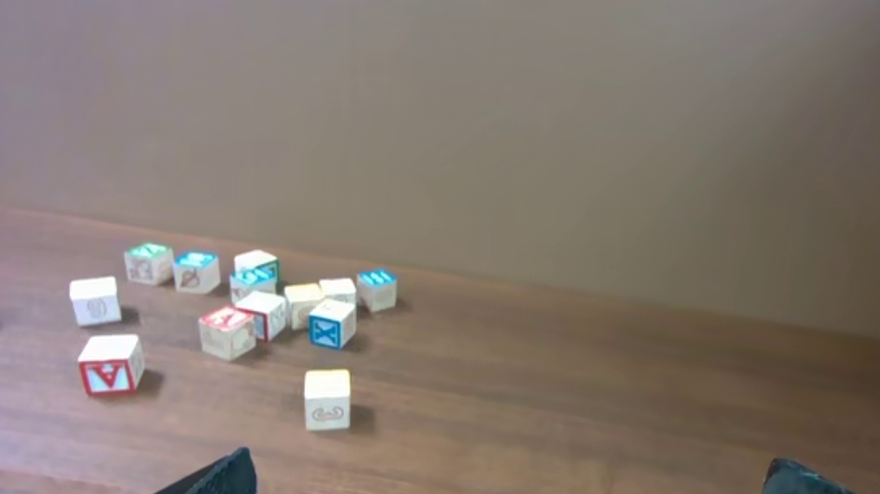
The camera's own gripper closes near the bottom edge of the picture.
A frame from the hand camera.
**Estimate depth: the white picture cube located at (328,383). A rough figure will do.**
37 cm

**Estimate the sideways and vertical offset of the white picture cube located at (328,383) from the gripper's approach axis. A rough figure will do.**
left: 13 cm, down: 14 cm

